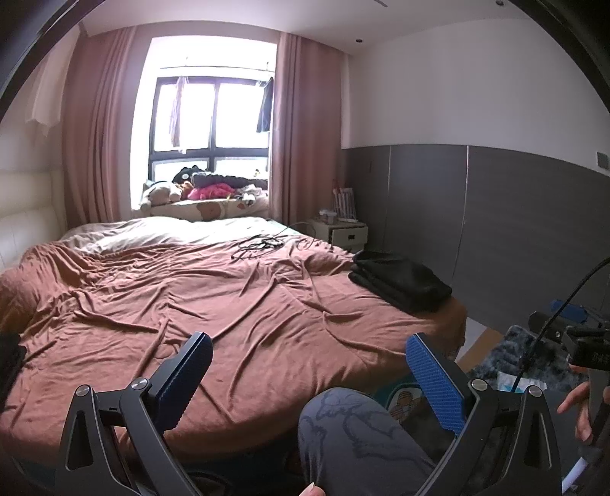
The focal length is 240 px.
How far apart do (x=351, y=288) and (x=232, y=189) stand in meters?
1.64

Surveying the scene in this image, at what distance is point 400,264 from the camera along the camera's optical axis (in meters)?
0.74

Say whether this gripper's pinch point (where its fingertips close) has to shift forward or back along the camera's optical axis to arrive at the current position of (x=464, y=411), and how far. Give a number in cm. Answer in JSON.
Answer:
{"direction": "back", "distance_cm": 6.8}

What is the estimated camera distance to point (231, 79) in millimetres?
2027

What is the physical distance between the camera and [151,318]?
51.2 cm

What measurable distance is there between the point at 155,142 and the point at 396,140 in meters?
2.57

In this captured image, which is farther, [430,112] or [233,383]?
[430,112]

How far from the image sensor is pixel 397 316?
0.58 m

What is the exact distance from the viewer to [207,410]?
286 millimetres

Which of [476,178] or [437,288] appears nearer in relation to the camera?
[437,288]

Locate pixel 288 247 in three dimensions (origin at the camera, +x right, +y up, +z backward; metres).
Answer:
(-0.089, 0.071, -1.056)

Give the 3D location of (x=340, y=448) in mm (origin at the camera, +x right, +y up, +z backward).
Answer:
(42, -237, -227)

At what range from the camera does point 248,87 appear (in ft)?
7.23

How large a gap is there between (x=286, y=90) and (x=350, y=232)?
1.36 m

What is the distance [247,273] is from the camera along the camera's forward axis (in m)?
0.80

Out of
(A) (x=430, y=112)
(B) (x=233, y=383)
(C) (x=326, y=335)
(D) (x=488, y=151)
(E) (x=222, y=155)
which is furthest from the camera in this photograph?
(E) (x=222, y=155)

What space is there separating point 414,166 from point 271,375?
5.562 feet

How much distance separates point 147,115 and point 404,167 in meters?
2.57

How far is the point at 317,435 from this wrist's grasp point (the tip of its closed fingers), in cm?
23.5

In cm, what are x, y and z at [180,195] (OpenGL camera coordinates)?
(-101.7, 54.5, -160.4)

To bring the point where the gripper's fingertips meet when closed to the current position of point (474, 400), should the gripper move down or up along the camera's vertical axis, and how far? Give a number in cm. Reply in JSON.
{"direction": "down", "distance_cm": 1.8}

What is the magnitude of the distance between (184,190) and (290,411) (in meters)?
2.18

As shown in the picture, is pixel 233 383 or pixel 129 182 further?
pixel 129 182

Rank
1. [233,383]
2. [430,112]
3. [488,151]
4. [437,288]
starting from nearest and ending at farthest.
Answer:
1. [233,383]
2. [437,288]
3. [488,151]
4. [430,112]

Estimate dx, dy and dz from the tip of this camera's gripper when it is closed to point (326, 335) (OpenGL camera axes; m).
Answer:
(0.042, -0.127, -0.379)

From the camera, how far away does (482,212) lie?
1138 mm

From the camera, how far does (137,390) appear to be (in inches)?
2.37
